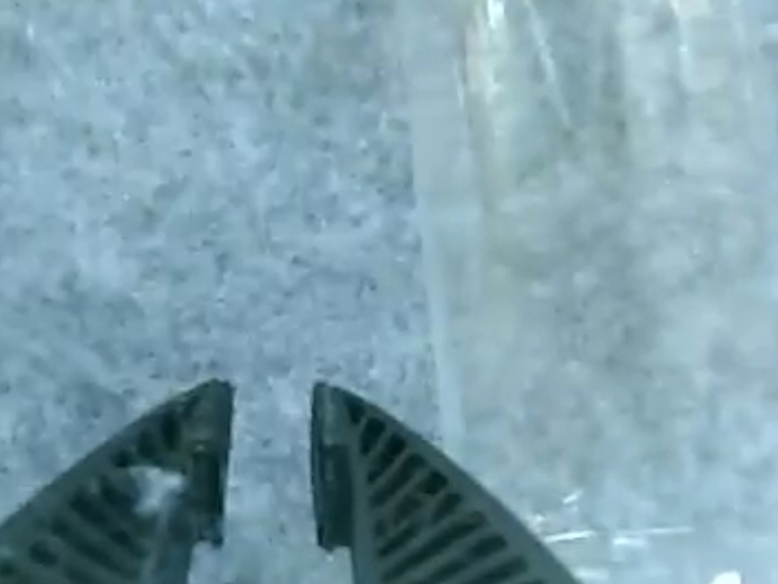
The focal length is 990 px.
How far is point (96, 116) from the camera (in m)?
0.14
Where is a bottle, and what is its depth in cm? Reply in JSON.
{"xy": [624, 361], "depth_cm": 13.7}
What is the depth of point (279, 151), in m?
0.14
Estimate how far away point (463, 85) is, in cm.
14.3
